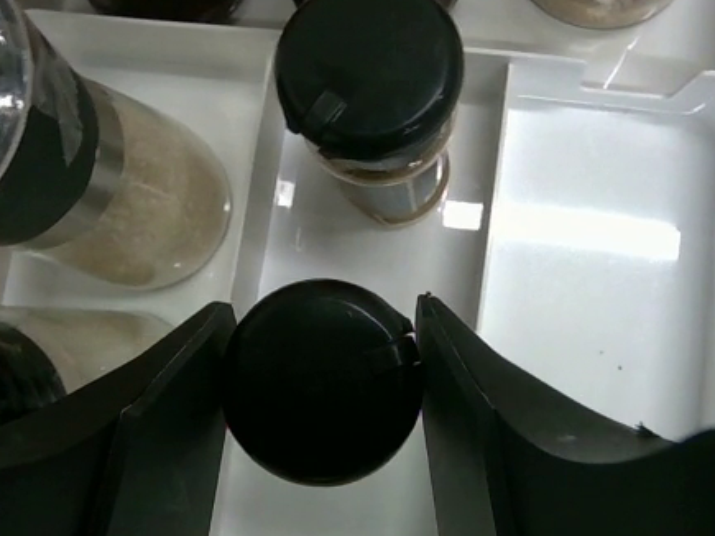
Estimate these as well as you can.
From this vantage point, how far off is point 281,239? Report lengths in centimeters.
24.0 cm
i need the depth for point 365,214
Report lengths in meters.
0.234 m
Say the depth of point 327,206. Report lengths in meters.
0.240 m
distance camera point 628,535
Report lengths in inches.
1.8 in
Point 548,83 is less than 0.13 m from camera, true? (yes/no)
no
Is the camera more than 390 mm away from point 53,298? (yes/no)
no
